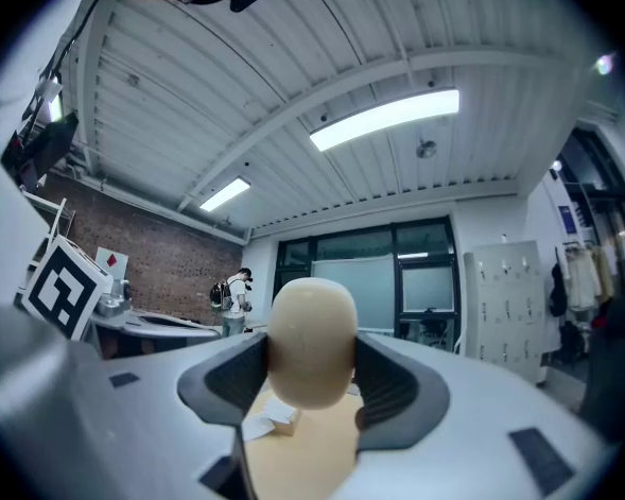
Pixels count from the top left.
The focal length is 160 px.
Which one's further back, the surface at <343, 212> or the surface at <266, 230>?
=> the surface at <266, 230>
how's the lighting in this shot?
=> it's lit by bright ceiling lights with a cool tint, and the corners of the image go dark.
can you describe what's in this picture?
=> a fisheye view of a gripper holding a smooth, rounded beige object over a table, in a room with a corrugated ceiling, a brick wall, big windows and a person wearing a backpack.
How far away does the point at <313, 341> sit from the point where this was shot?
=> 0.08m
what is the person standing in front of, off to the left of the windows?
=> a brick wall
